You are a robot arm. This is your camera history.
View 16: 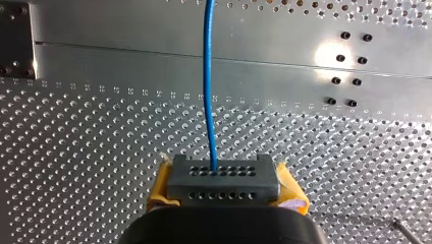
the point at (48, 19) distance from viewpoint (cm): 41
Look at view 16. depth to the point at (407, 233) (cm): 48
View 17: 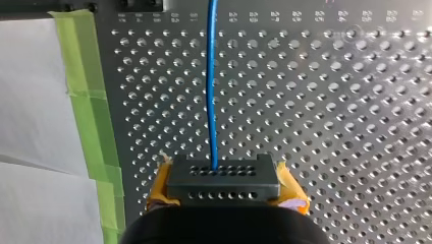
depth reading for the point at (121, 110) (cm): 37
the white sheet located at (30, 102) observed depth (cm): 40
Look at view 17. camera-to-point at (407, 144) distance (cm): 30
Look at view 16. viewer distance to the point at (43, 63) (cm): 42
